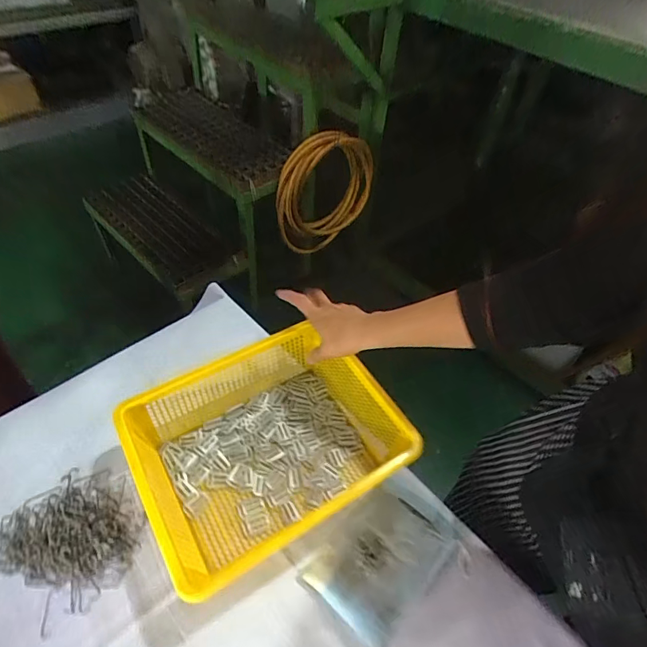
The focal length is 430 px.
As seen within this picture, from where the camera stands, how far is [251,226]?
1369 millimetres

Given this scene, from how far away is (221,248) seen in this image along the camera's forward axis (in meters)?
1.48

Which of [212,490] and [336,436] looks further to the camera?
[336,436]

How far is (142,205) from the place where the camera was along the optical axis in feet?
4.89

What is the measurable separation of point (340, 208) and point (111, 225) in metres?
0.79

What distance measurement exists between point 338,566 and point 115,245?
1.49m

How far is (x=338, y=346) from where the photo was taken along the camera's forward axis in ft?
1.77

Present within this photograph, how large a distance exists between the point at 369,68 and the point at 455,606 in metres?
1.74

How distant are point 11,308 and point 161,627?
1.55m

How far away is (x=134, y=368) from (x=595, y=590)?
64.7 centimetres

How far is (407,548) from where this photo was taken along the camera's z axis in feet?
1.66

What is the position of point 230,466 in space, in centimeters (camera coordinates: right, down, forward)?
(-12.5, 19.2, 57.6)

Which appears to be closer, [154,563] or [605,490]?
[605,490]

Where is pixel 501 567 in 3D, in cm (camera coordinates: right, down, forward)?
(21.4, 29.3, 51.7)

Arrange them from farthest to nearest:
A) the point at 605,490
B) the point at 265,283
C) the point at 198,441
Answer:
the point at 265,283 → the point at 198,441 → the point at 605,490

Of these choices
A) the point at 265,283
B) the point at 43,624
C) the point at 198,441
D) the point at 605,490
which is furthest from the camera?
the point at 265,283

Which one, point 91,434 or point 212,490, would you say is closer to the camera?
point 212,490

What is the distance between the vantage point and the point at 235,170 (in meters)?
1.26

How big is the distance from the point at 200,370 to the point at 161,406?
0.299ft

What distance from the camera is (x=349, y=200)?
1577 millimetres

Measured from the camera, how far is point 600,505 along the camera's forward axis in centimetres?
37.6

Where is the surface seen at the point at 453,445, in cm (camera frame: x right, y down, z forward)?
(39.9, 37.6, 132.1)

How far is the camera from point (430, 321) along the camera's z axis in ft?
1.57
